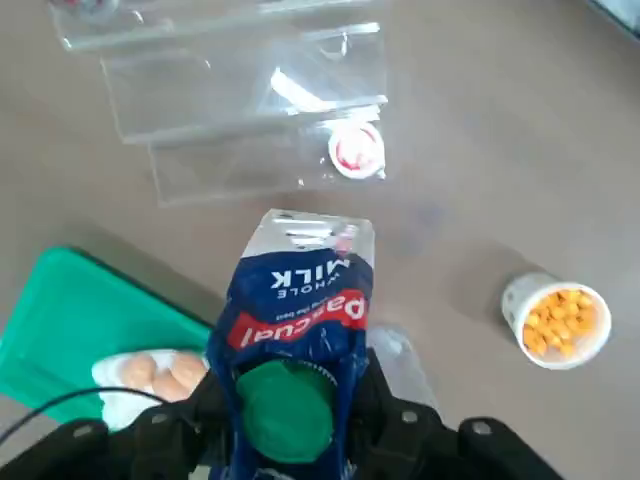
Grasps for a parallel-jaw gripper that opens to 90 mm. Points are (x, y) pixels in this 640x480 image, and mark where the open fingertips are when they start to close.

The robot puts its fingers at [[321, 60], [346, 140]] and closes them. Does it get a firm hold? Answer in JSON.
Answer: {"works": false, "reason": "finger_hits_object"}

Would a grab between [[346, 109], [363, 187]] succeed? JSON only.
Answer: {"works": true}

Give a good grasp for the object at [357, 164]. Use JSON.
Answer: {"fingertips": [[337, 179], [372, 116]]}

